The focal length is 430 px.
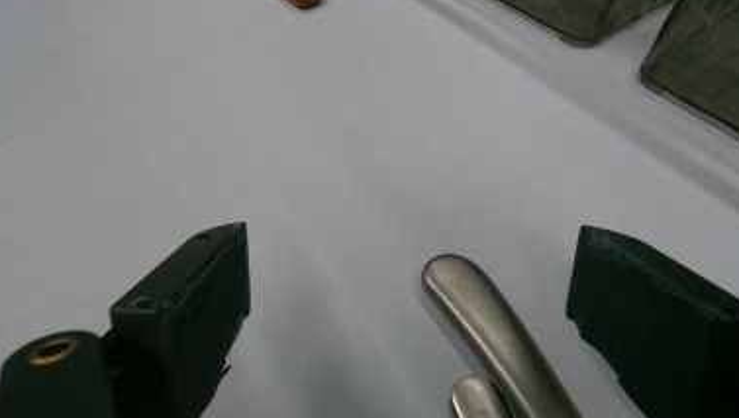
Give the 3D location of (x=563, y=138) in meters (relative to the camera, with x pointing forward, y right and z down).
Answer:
(0.162, 0.073, -0.027)

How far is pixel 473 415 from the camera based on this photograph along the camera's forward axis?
10.5 centimetres

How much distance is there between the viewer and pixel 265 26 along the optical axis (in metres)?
0.219

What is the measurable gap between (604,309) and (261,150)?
0.128 metres

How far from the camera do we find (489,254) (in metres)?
0.134

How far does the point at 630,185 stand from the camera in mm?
147

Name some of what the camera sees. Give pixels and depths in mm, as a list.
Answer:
- handles (500, 340): 114 mm

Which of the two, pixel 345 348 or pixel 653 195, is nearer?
pixel 345 348

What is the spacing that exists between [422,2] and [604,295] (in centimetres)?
18.8

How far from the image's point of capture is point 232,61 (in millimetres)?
203

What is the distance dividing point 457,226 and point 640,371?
0.237 ft

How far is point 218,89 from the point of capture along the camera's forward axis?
19.0 centimetres

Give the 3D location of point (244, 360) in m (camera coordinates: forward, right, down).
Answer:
(0.118, -0.035, 0.042)

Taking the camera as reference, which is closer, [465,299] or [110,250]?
[465,299]

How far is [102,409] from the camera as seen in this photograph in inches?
1.81

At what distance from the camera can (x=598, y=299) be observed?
8.6 cm

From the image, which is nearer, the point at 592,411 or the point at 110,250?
the point at 592,411

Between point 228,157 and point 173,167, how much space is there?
0.021m
